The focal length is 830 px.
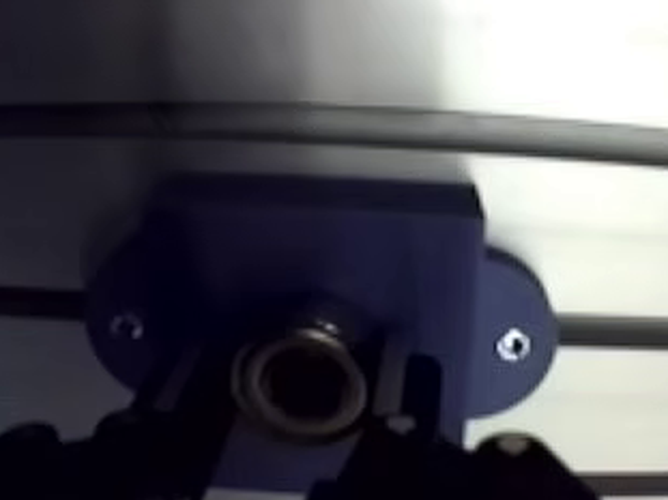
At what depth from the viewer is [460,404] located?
189 millimetres

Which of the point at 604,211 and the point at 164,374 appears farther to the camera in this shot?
the point at 604,211

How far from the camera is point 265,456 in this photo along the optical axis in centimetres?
19.9

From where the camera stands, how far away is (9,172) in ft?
0.66

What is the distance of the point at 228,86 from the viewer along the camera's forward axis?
0.19 m

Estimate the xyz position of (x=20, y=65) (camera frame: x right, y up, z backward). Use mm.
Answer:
(-79, 46, -191)

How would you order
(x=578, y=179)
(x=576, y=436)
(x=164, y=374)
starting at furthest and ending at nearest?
(x=576, y=436)
(x=578, y=179)
(x=164, y=374)

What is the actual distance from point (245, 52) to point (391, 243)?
0.06 m

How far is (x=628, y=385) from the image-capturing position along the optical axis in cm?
21.0

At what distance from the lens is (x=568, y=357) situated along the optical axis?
0.21 m

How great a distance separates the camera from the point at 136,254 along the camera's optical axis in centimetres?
19.9

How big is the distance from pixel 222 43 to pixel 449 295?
78mm

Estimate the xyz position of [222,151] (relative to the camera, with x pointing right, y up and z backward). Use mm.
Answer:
(-27, 24, -196)

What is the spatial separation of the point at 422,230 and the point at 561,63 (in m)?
0.05

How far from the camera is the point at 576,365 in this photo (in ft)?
0.69

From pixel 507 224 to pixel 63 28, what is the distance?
119 mm

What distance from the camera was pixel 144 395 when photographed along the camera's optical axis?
0.542 ft

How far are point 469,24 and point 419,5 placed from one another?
0.039ft

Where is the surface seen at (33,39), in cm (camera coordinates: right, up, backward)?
(-7.5, 5.2, -18.9)

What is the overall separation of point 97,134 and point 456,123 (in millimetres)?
88

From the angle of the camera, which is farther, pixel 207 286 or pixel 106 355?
pixel 106 355

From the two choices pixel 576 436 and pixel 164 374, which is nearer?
pixel 164 374

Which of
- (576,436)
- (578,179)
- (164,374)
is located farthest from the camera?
(576,436)
